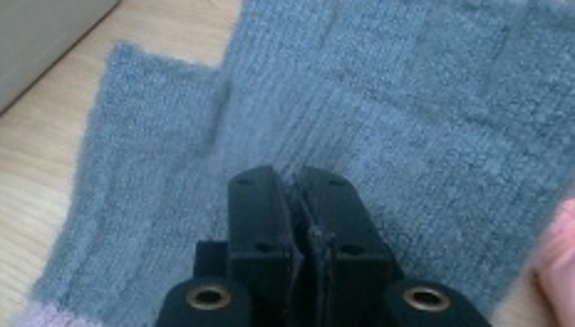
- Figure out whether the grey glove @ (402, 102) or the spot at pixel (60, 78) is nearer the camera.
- I'd say the grey glove @ (402, 102).
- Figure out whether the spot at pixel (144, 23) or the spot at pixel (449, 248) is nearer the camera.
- I'd say the spot at pixel (449, 248).
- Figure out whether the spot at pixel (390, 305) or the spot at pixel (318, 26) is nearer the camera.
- I'd say the spot at pixel (390, 305).
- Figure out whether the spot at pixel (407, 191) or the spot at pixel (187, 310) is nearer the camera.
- I'd say the spot at pixel (187, 310).
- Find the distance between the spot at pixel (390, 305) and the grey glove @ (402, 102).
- Approximately 0.053 meters.
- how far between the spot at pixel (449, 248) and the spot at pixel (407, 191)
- I get 0.013 meters.
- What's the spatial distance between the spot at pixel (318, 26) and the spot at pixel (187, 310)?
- Straight line: 0.082 meters.
